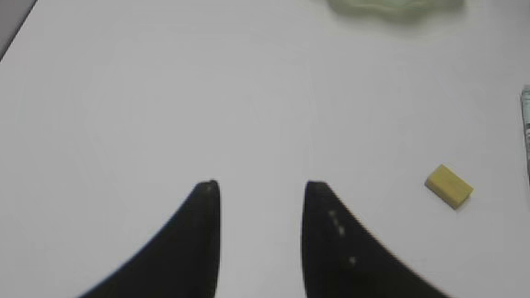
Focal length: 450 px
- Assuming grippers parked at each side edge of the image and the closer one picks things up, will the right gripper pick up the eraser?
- yes
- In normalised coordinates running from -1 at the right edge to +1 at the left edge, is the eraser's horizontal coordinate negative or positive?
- negative
